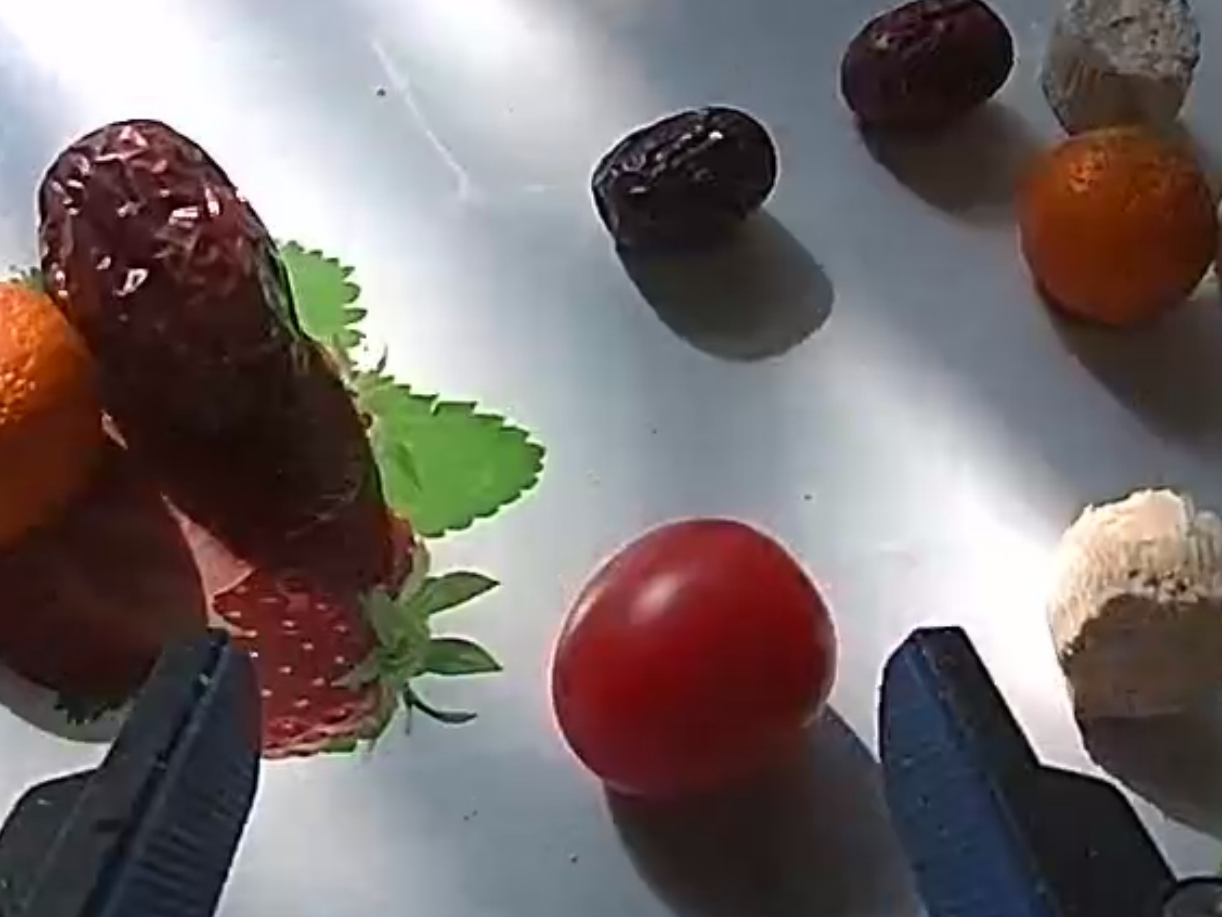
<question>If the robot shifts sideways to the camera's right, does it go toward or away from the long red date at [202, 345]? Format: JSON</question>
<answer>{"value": "away from"}</answer>
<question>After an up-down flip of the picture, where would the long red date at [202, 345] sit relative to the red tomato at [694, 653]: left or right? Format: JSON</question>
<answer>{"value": "left"}</answer>
